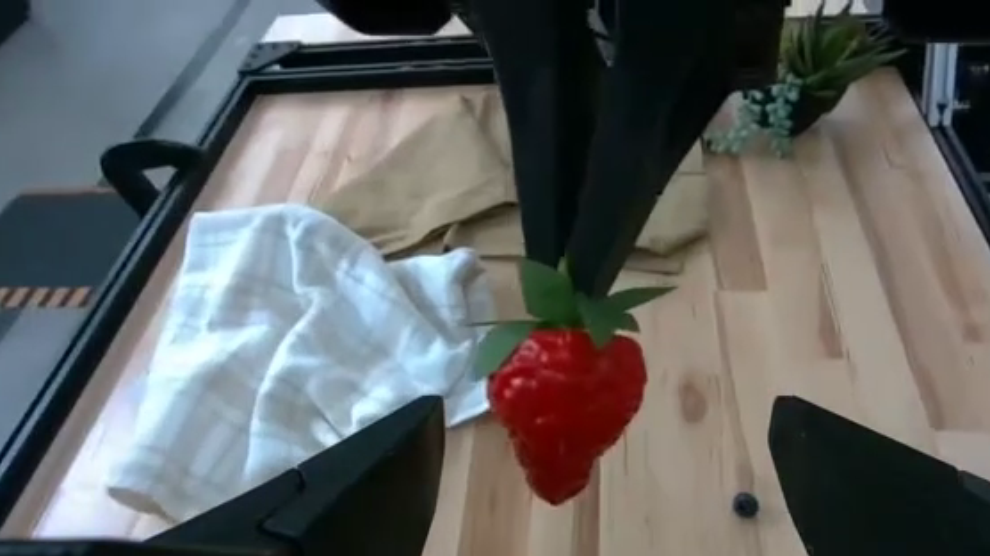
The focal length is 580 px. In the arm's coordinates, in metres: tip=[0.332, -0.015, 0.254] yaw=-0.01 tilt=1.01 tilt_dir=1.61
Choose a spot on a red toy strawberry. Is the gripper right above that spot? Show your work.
Red toy strawberry: at (568, 408)
Where the gripper would land: below the picture
Offset right in the picture: about -0.010 m
Offset up in the picture: about 0.008 m
Picture right, in the arm's axes = (cos(yaw), sin(yaw)) = (cos(-0.01), sin(-0.01)) = (1.000, -0.010)
Picture up, in the arm's axes = (-sin(yaw), cos(yaw)) = (0.010, 1.000)
Move = offset right * picture right + offset up * picture up = -0.010 * (1.000, -0.010) + 0.008 * (0.010, 1.000) = (-0.010, 0.008) m
Goal = tip + move = (0.332, -0.015) + (-0.010, 0.008) = (0.322, -0.007) m
Distance to move = sqrt((-0.010)^2 + 0.008^2) = 0.013 m
Lined up (within 0.02 m)? 0.013 < 0.02, so yes
